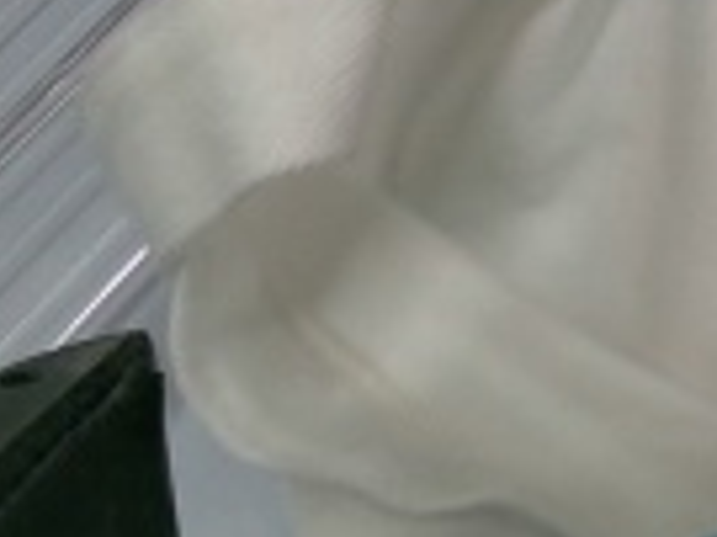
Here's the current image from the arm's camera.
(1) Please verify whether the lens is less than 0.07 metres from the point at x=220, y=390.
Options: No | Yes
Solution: No
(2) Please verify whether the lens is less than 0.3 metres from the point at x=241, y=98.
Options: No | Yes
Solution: Yes
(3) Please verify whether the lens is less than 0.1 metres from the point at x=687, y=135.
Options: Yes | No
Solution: No
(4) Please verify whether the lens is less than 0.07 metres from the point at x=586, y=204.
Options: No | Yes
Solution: No
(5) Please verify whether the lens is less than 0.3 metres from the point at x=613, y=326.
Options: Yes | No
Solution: Yes
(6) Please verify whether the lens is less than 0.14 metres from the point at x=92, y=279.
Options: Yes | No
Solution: No
